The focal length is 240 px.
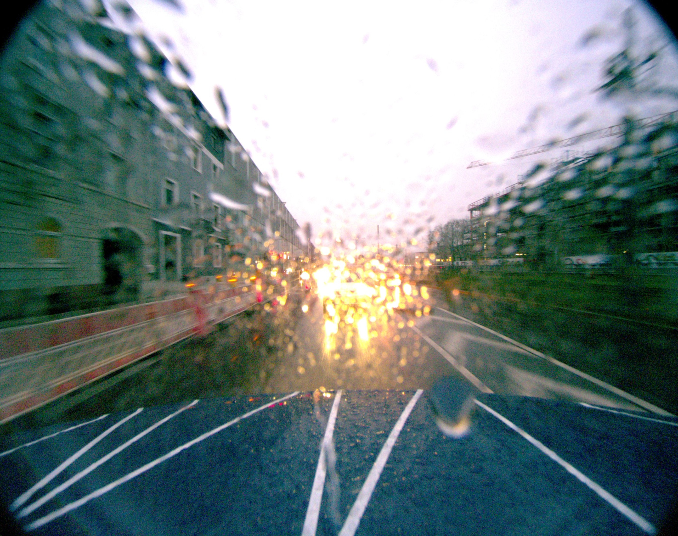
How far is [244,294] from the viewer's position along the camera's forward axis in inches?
340

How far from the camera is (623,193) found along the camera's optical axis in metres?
7.75

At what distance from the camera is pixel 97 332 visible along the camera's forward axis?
11.0ft

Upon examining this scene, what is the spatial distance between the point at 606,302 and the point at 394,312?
8.71 metres

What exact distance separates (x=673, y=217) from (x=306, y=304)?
5231cm

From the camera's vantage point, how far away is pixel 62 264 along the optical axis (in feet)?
31.6

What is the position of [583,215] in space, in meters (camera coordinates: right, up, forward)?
(43.26, 9.82, 42.28)

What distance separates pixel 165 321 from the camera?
4.67m

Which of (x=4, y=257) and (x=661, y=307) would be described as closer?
(x=4, y=257)

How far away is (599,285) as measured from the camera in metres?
16.5

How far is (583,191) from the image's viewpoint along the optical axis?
42211 millimetres

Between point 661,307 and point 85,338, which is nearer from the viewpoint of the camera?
point 85,338

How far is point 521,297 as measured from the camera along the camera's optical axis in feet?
34.3

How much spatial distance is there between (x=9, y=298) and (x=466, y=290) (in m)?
19.1

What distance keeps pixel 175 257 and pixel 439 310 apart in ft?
57.1

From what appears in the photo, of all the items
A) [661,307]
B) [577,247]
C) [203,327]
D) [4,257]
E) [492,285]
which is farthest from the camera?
[577,247]

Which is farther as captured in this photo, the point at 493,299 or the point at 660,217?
the point at 660,217

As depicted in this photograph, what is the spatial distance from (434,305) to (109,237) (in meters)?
16.3

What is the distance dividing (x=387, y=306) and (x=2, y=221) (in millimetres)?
13334

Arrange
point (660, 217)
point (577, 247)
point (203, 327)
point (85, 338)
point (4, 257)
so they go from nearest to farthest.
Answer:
point (85, 338)
point (203, 327)
point (4, 257)
point (660, 217)
point (577, 247)

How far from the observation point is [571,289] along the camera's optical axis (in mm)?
14358

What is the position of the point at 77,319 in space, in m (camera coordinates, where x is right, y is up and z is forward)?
(-6.65, -1.24, 6.03)

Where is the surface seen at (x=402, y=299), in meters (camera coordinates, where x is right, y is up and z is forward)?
(2.78, -1.29, 10.69)
